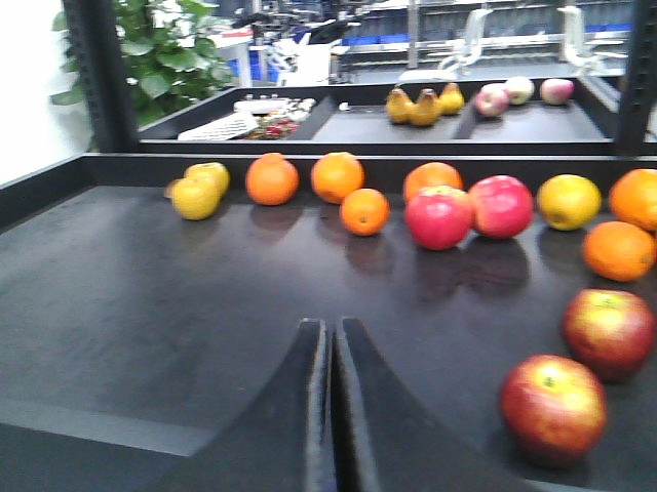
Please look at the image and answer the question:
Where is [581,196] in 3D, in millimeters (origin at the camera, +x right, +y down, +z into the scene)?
(371, -50, 739)

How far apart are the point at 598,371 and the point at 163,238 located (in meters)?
0.62

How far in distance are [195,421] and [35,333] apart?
0.26 meters

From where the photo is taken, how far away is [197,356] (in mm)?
527

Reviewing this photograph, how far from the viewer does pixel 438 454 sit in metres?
0.07

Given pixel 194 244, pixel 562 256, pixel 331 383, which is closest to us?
pixel 331 383

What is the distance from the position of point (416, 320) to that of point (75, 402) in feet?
1.12

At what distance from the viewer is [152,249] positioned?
0.77 metres

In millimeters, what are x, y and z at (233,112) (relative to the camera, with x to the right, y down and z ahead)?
(-293, -381, 1631)

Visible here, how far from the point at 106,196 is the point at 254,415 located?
3.334 ft

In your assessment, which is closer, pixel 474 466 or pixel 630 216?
pixel 474 466

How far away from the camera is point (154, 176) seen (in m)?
1.02

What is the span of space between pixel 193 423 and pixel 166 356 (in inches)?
4.27

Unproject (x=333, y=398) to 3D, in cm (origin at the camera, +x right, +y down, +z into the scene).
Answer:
(0.2, 3.5, 10.6)

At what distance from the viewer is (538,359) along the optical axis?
0.40m

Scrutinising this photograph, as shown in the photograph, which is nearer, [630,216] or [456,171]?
[630,216]

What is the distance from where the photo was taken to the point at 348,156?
2.876 ft

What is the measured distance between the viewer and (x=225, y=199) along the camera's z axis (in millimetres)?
946

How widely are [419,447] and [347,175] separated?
787 mm

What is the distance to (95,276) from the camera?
0.71 meters

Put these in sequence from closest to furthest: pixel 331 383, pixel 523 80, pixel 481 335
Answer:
pixel 331 383, pixel 481 335, pixel 523 80

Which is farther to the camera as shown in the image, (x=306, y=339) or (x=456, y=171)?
(x=456, y=171)

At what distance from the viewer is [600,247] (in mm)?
621
